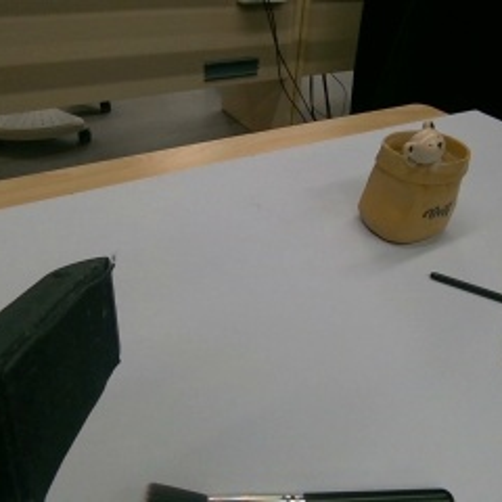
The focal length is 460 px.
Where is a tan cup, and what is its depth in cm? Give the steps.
Pixel: (408, 197)
Endpoints: (373, 171), (455, 203)
Apparent size = √((455 − 373)² + (203 − 171)²) = 88 px
Physical size ≈ 7.5 cm
Distance from the camera = focal length × physical size ÷ apparent size = 460 × 7.5 ÷ 88 = 39.2 cm
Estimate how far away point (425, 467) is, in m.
0.239
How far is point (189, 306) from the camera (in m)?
0.323
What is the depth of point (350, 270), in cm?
36.8
